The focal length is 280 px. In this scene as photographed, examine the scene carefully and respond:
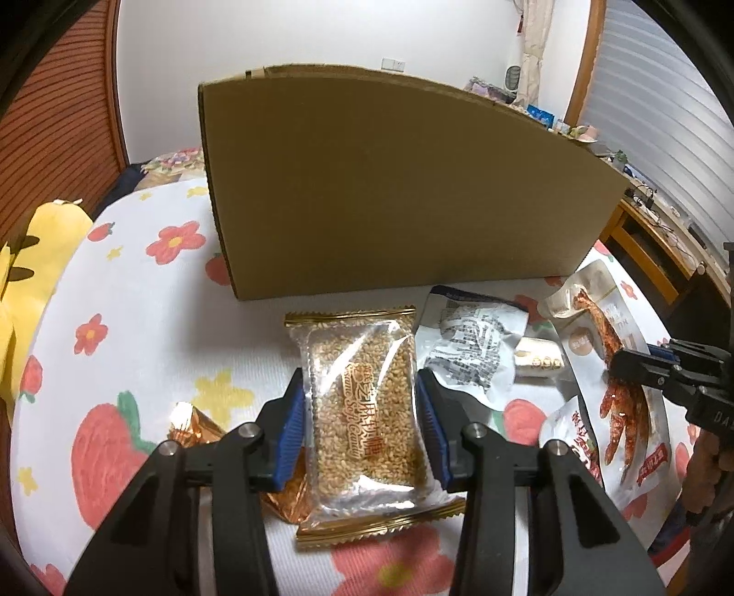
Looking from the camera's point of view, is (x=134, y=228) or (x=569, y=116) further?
(x=569, y=116)

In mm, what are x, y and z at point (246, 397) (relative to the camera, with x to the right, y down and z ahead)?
(-57, 45, 121)

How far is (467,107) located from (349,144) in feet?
0.177

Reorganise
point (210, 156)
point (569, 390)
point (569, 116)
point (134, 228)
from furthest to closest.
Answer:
point (569, 116), point (134, 228), point (569, 390), point (210, 156)

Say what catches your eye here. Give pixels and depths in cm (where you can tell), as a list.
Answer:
- tall cardboard box [390, 184]: 11.9 cm
- small white candy [539, 362]: 14.0 cm
- crumpled white wrapper [468, 349]: 13.4 cm
- clear sesame candy packet [367, 413]
- yellow plush [28, 284]
- copper foil wrapper [193, 427]: 8.7 cm

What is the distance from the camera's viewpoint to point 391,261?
6.34 inches

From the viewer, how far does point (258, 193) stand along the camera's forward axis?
0.108m

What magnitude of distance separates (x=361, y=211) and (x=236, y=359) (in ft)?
0.320

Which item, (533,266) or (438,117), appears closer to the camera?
(438,117)

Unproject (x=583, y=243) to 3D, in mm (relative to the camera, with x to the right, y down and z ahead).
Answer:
(196, -54, 192)

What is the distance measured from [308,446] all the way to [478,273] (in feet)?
0.520

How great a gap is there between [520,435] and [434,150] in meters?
0.150

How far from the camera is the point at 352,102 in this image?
86mm

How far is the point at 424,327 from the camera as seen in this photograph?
0.490ft

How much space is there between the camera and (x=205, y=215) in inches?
8.41

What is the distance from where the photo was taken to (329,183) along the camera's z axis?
0.370 feet

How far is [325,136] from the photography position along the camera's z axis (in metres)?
0.095

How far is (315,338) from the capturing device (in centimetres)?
12.0
